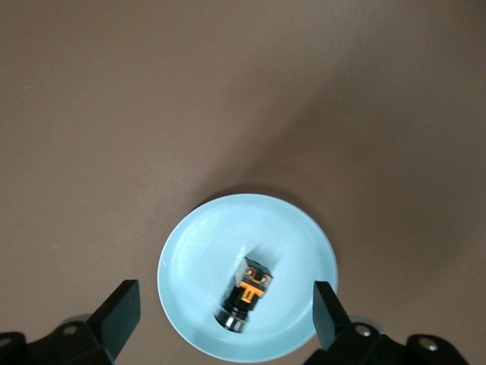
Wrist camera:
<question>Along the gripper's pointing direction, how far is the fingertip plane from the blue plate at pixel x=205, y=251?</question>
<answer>14.1 cm</answer>
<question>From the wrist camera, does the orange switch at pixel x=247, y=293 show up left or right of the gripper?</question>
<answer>Right</answer>
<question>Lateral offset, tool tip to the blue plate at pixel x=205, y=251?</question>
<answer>3.2 cm to the left</answer>
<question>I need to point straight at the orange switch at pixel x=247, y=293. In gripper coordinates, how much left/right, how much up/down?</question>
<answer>1.3 cm to the right; 4.8 cm down</answer>
